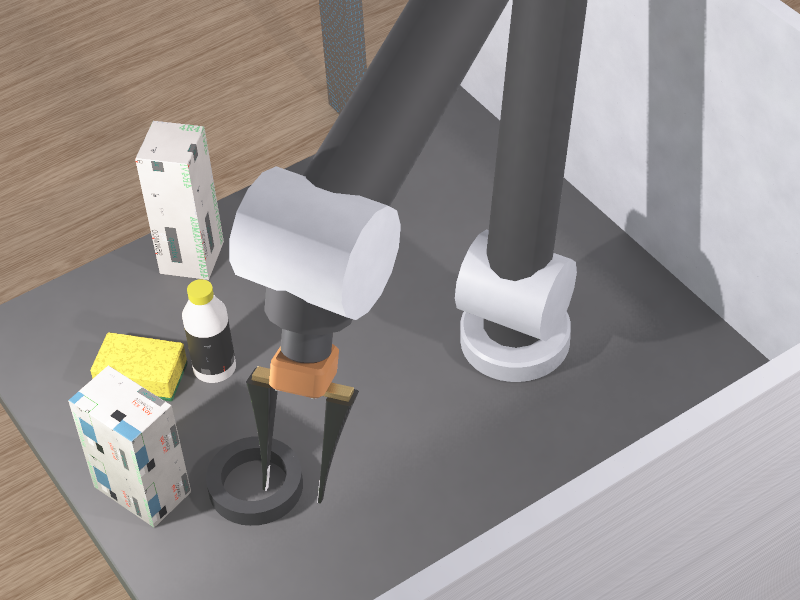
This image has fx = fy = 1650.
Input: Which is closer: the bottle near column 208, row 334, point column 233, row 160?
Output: the bottle near column 208, row 334
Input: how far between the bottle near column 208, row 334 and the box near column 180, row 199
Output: roughly 0.19 metres
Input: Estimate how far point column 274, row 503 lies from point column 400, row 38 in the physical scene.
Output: roughly 0.63 metres
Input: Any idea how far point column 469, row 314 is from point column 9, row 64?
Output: roughly 2.12 metres
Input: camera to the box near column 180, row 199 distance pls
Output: roughly 2.05 metres
